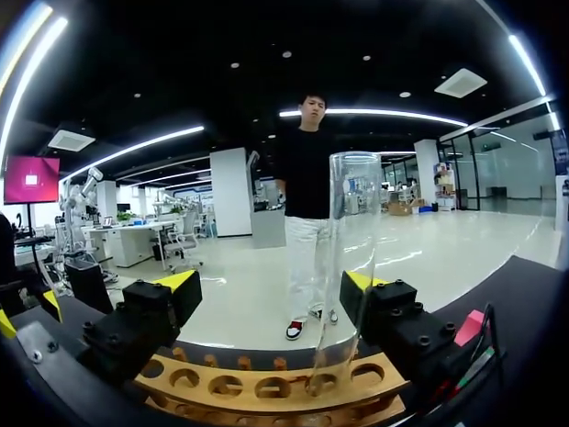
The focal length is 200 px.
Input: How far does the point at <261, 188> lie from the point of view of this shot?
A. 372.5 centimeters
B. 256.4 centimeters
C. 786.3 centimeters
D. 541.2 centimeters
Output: D.
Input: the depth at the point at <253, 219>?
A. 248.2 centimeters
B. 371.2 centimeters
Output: B.
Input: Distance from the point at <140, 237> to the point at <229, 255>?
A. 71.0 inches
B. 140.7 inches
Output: A.
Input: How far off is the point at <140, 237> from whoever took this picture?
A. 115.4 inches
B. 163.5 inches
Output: A.
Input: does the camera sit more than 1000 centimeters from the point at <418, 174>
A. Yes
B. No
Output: B.
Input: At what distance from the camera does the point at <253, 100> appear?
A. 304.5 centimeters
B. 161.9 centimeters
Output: A.
